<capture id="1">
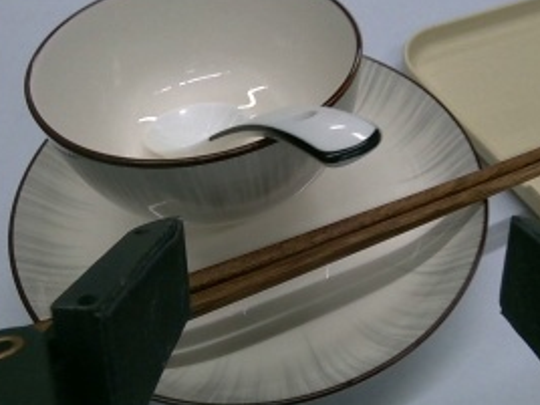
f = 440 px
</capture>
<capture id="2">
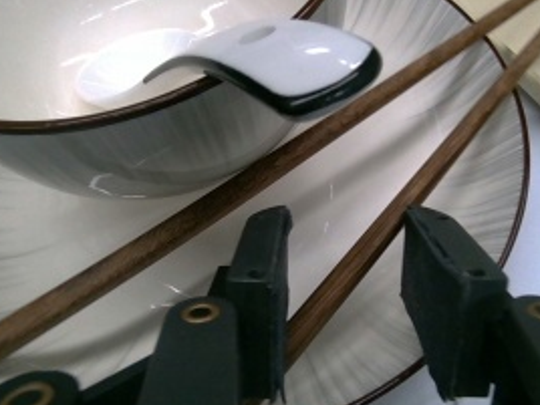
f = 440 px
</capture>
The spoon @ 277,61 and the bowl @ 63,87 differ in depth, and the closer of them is the spoon.
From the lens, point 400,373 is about 4 in away.
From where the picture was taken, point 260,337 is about 3 in away.
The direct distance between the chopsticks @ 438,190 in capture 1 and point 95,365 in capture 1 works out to 5 in.
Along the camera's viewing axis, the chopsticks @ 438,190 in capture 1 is 6 in out.
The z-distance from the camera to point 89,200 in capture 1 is 8 in.
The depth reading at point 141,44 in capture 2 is 6 in.
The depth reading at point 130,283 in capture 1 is 3 in.
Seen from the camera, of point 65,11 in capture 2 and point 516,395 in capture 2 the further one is point 65,11 in capture 2.
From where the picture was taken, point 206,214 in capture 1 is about 6 in away.
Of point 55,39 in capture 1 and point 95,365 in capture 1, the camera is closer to point 95,365 in capture 1.
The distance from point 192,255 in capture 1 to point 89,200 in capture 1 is 2 in.
